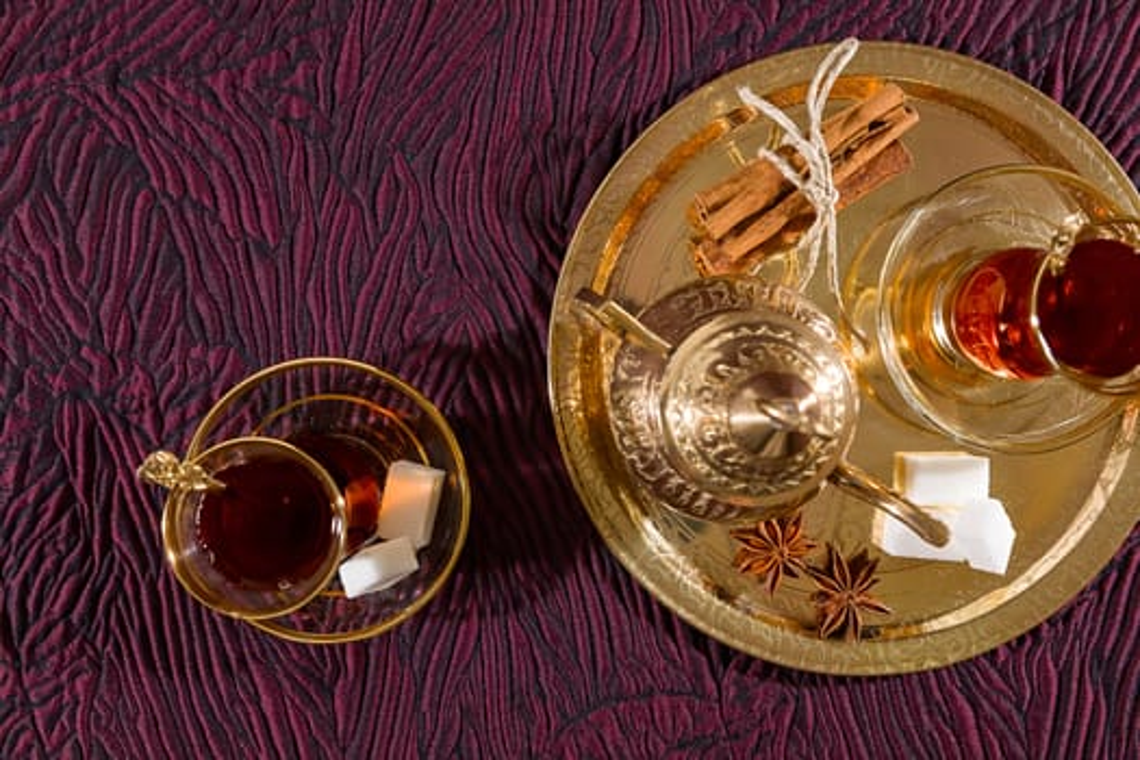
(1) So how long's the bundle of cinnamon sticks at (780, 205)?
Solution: About 9.5 cm
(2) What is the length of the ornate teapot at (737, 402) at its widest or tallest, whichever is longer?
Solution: About 14.4 cm
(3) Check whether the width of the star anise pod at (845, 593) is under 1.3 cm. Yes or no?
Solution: No
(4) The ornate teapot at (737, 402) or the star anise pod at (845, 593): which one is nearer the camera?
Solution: The ornate teapot
